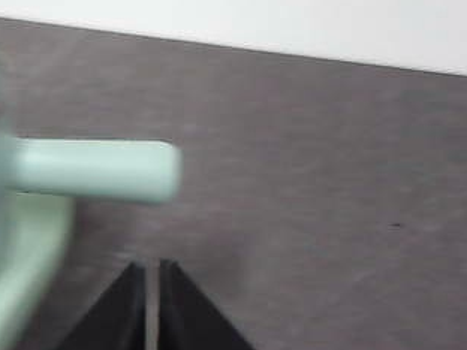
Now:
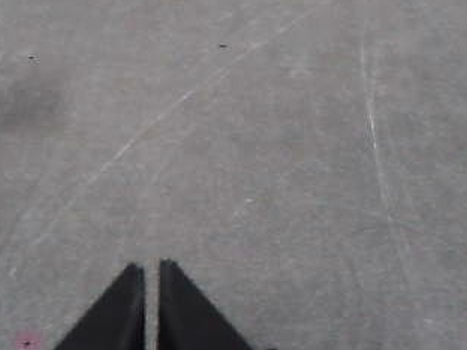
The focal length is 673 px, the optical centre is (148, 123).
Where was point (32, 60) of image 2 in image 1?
[219, 217]
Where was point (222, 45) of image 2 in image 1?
[397, 224]
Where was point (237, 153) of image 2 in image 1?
out of view
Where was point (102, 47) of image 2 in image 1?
[283, 211]
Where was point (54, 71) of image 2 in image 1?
[239, 232]
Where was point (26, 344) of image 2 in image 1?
out of view
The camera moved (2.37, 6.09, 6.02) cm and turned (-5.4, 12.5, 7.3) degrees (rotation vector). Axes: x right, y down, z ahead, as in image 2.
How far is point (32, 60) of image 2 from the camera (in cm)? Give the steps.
Same point in image 1: (219, 217)
Lens distortion: small
With the camera's turn undone = (219, 217) rotated by (5.4, -12.5, -7.3) degrees = (79, 153)
Shift in y = 153 - 60 = 93 px
Pixels from centre = 153 - 123 = 30 px
Depth = (focal length · move down - pixels from centre · move ahead) / shift = (673 · 6.09 - 30 · 6.02) / 93 = (4098.57 - 180.6) / 93 = 3917.97 / 93 = 42.1 cm
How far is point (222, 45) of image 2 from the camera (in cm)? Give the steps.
Same point in image 1: (397, 224)
Lens distortion: small
With the camera's turn undone = (397, 224) rotated by (5.4, -12.5, -7.3) degrees = (245, 135)
Shift in y = 135 - 45 = 90 px
Pixels from centre = 135 - 123 = 12 px
Depth = (focal length · move down - pixels from centre · move ahead) / shift = (673 · 6.09 - 12 · 6.02) / 90 = (4098.57 - 72.24) / 90 = 4026.33 / 90 = 44.7 cm
